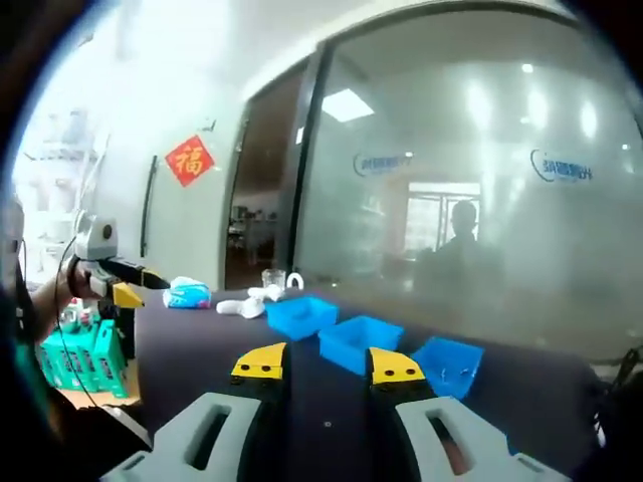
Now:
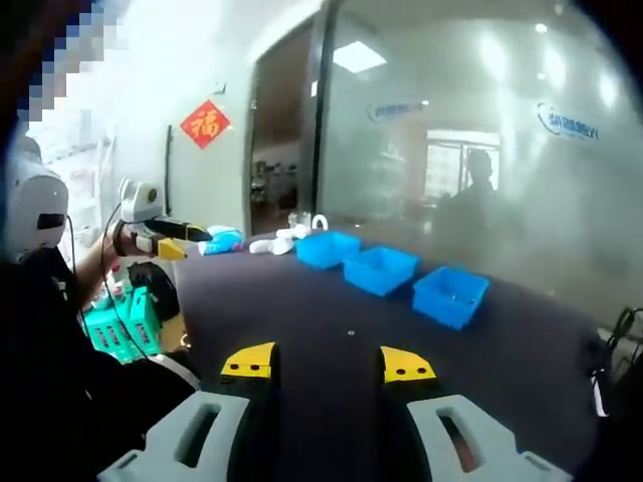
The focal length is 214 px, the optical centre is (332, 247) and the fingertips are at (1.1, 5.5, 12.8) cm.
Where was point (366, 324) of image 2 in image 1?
[344, 412]
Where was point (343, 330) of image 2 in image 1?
[319, 420]
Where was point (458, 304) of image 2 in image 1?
[452, 381]
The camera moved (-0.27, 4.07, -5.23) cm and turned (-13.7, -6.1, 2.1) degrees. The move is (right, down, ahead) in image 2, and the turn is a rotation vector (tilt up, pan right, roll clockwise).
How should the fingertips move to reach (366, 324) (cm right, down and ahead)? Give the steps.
Same point in image 1: (344, 412)
Lens distortion: too large to triangulate
Estimated depth: about 32.8 cm
Right of the camera: about 5.4 cm
Down from the camera: about 12.5 cm
From the fingertips = (right, down, depth) - fingertips = (5.4, 12.5, 32.8) - (1.1, 5.5, 12.8) = (4.3, 7.0, 20.0) cm
Between the fingers? no
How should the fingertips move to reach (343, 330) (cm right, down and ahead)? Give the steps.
Same point in image 1: (319, 420)
Lens distortion: too large to triangulate
Estimated depth: about 31.4 cm
Right of the camera: about 1.7 cm
Down from the camera: about 12.8 cm
From the fingertips = (right, down, depth) - fingertips = (1.7, 12.8, 31.4) - (1.1, 5.5, 12.8) = (0.6, 7.3, 18.6) cm
Between the fingers? no
